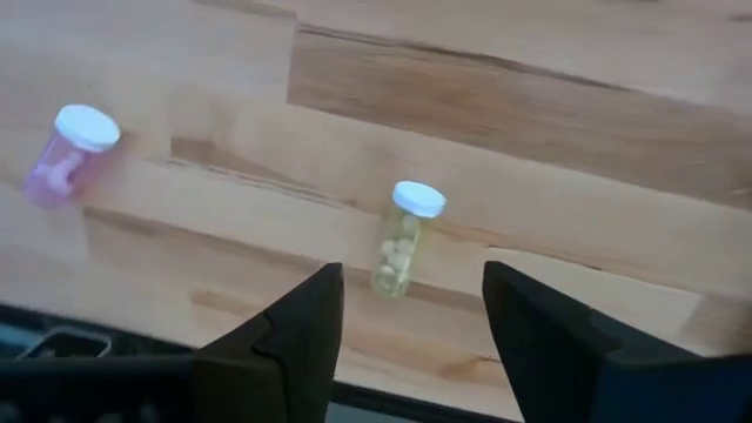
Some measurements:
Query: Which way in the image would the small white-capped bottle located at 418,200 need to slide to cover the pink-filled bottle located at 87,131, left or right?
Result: left
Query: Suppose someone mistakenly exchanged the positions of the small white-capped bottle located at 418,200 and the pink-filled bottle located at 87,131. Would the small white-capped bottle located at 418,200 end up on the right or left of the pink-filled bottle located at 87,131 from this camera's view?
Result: left
